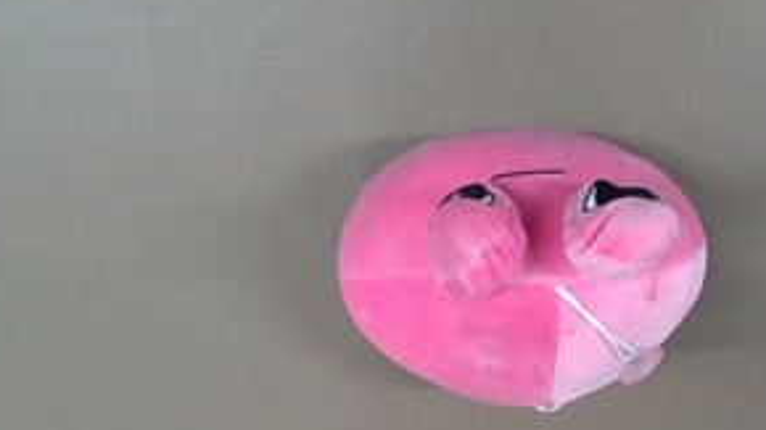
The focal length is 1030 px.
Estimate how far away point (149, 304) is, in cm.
62.0
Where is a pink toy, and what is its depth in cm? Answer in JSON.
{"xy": [519, 265], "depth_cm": 44.6}
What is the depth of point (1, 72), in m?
0.60
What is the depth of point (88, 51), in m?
0.60
